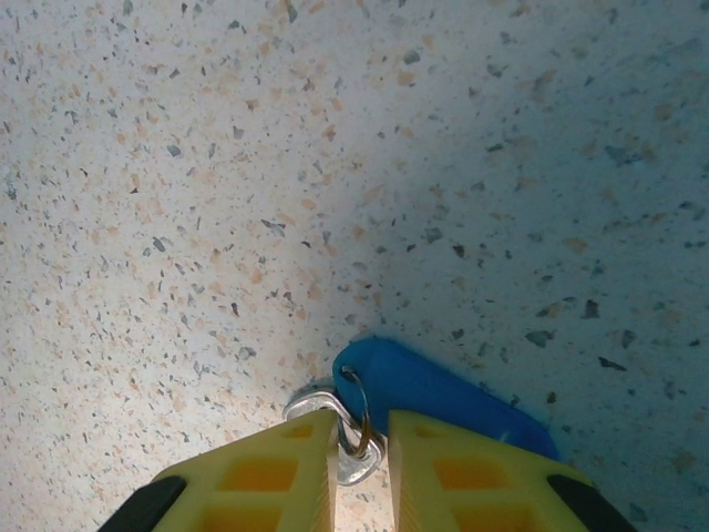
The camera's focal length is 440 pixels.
**From where this photo was taken, how far away is the key at 443,390? In inches, please. Tell me briefly.**
I'd say 3.4 in.

**Which one is more distant from the lens: the spot at pixel 306,331 or the spot at pixel 82,246? Tell me briefly.**
The more distant is the spot at pixel 82,246.

**Give the 3D distance separating the key at 443,390 and the spot at pixel 82,246. In inches, please. Tell me briefly.**
They're about 4.6 in apart.

**From where the camera sits, does the spot at pixel 501,375 lie nearer than the spot at pixel 182,399?**
yes

**What distance separates the spot at pixel 579,206 from the camera? In inches, please. Tell me briefly.**
That's 2.7 in.

**Estimate the real-world distance between the spot at pixel 253,448 and the spot at pixel 182,399. In inches, please. Tell me briefly.**
Looks like 2.6 in.

**What depth does the camera see the spot at pixel 253,448 at? In inches, please. Tell me briefly.**
About 2.9 in.

**What's the depth of the spot at pixel 545,143 in this frame? In inches, please. Tell me briefly.**
About 2.7 in.

